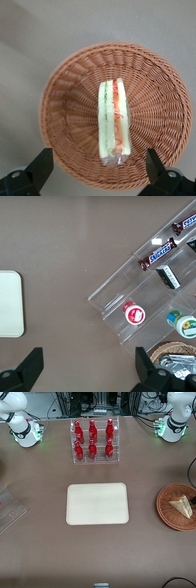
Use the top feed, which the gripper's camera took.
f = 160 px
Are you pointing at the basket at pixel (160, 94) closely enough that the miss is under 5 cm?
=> no
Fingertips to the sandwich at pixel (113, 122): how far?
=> 8.8 cm
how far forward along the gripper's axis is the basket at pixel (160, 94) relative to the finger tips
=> 18.1 cm
